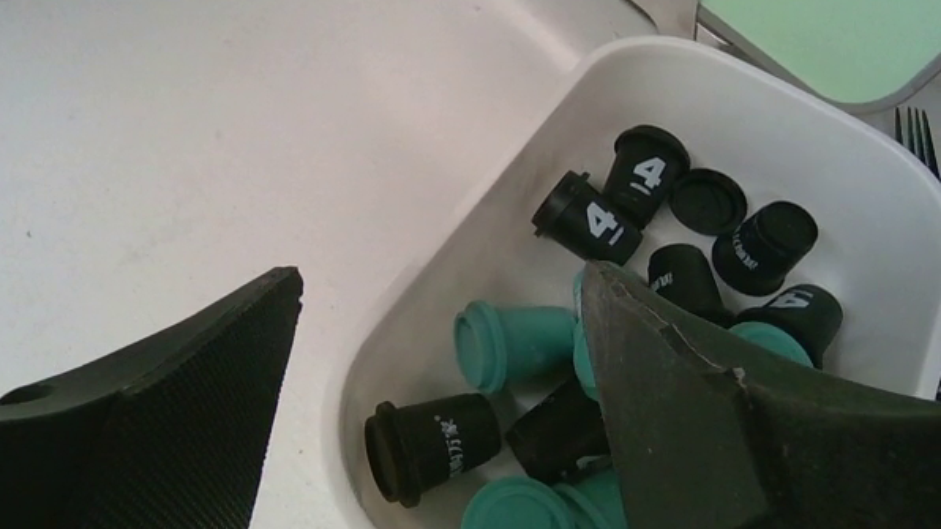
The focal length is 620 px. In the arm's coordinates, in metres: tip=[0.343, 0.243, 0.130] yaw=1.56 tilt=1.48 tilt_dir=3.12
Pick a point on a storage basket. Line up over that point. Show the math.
Storage basket: at (483, 236)
Spot straight below the gripper: (411, 398)
Offset right in the image ~ 0.028 m
Offset up in the image ~ 0.065 m
Image right, in the arm's axes = (cos(yaw), sin(yaw)) = (cos(1.56), sin(1.56)) = (0.011, 1.000)
Image up, in the arm's axes = (-sin(yaw), cos(yaw)) = (-1.000, 0.011)
Move = offset right * image right + offset up * image up = 0.028 * (0.011, 1.000) + 0.065 * (-1.000, 0.011) = (-0.065, 0.029) m
Goal = tip + move = (0.343, 0.243) + (-0.065, 0.029) = (0.278, 0.272) m
Distance to move = sqrt((-0.065)**2 + 0.029**2) = 0.071 m
Lined up already (within 0.02 m)? 0.071 >= 0.02, so no
